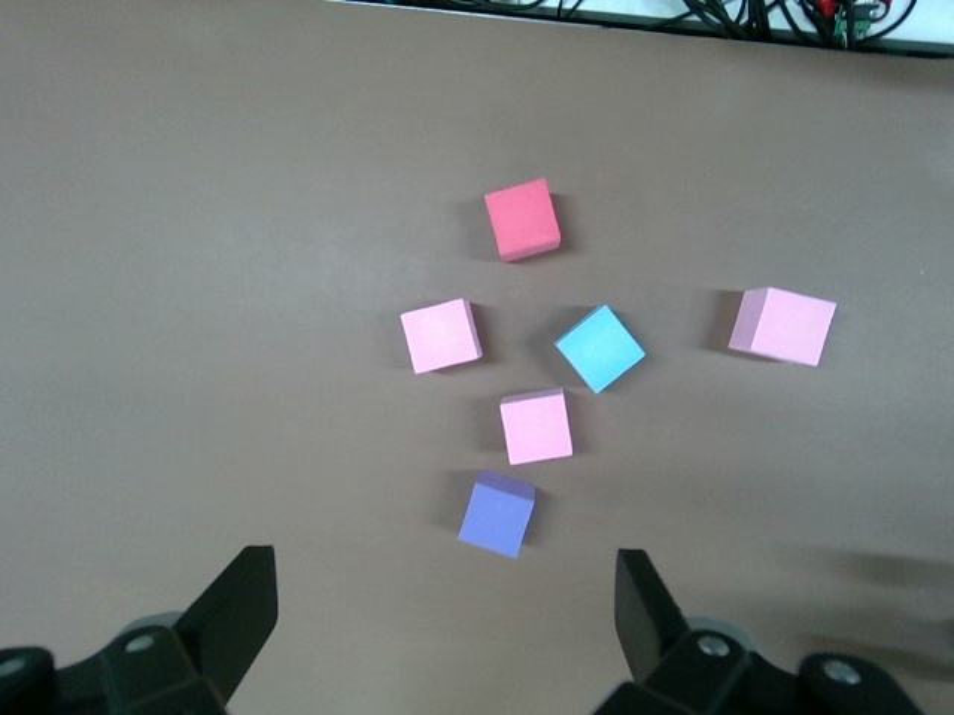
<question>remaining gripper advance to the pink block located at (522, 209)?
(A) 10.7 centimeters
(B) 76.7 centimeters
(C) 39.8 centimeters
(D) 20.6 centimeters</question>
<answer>(C)</answer>
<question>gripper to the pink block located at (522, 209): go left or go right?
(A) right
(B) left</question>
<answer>(A)</answer>
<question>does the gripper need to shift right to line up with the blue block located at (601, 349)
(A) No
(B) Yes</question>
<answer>(B)</answer>
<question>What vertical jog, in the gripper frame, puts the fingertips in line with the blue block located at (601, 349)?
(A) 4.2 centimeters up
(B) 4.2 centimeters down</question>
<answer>(A)</answer>
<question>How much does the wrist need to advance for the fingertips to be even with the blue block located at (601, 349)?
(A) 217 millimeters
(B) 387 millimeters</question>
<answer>(B)</answer>
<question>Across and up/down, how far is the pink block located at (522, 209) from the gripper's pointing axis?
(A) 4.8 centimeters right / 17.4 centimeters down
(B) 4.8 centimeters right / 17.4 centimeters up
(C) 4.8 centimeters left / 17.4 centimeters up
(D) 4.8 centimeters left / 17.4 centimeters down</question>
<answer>(B)</answer>
